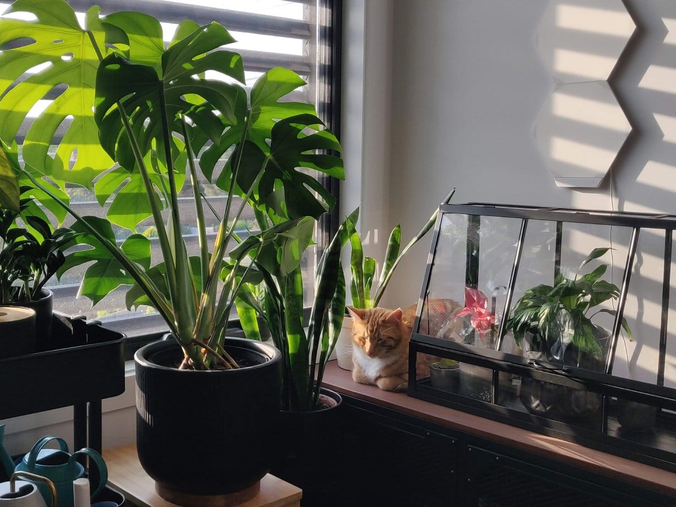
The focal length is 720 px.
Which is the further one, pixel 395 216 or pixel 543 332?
pixel 395 216

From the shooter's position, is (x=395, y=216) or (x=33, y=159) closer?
(x=33, y=159)

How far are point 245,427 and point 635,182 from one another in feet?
3.82

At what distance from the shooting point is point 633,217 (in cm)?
162

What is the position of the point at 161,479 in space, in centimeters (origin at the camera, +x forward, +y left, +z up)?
(142, 35, -45)

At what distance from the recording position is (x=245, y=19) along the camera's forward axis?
2.12 metres

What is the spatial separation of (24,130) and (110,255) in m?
0.41

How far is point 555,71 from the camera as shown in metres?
2.00

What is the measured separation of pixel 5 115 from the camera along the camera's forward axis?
4.58ft

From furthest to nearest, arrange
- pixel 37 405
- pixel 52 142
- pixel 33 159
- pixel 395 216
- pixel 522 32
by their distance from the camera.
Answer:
pixel 395 216, pixel 522 32, pixel 52 142, pixel 33 159, pixel 37 405

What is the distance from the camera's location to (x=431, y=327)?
1.85m

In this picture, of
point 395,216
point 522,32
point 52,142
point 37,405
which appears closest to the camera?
point 37,405

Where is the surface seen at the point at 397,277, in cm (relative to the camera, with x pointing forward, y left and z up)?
(243, -20, -8)

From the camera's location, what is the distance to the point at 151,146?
156 centimetres

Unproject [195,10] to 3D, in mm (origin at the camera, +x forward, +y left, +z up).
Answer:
(1989, 400, 681)

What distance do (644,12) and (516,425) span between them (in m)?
1.06

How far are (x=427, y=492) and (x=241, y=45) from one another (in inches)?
53.3

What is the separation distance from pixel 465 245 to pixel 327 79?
842mm

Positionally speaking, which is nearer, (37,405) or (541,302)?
(37,405)

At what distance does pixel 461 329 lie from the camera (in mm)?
1801

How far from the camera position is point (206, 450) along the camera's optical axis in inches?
53.7

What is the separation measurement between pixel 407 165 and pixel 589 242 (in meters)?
0.85

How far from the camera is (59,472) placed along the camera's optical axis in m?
1.26
